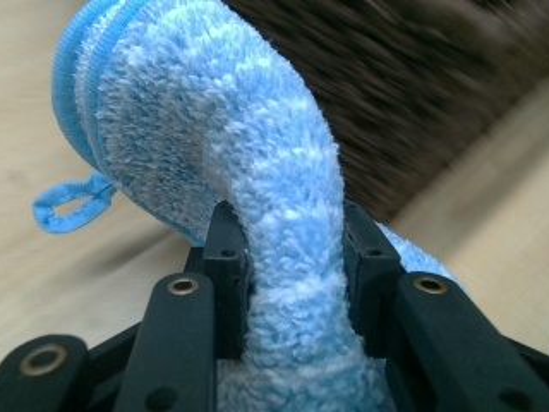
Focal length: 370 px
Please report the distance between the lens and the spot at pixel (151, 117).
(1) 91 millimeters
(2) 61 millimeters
1
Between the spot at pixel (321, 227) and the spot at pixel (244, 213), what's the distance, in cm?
1.8 centimeters
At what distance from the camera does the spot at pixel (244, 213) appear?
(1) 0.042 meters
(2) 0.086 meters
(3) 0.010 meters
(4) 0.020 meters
2
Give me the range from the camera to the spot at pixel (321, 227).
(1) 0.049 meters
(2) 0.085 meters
2
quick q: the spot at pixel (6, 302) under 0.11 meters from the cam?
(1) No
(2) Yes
1
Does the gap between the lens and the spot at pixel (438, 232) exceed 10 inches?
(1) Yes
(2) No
2
